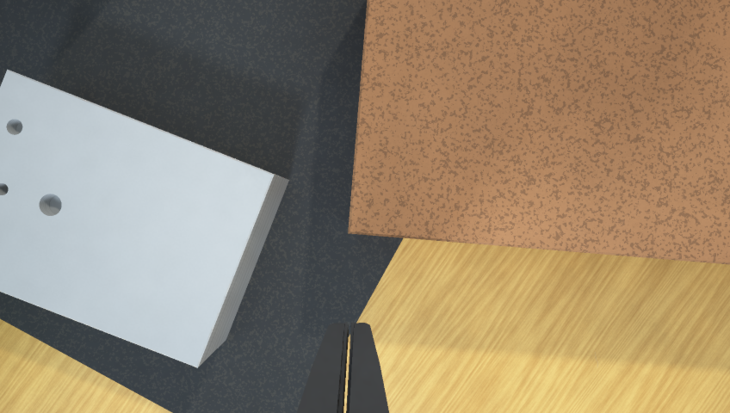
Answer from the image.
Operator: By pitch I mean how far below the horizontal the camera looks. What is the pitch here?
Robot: 89 deg
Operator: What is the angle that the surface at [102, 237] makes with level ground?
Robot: 0 deg
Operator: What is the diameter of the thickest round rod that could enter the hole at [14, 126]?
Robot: 0.006 metres
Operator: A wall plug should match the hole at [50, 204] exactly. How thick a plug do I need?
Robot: 0.009 metres
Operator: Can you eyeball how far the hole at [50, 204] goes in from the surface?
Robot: 0.005 metres
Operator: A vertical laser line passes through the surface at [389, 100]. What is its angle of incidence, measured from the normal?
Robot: 0 deg
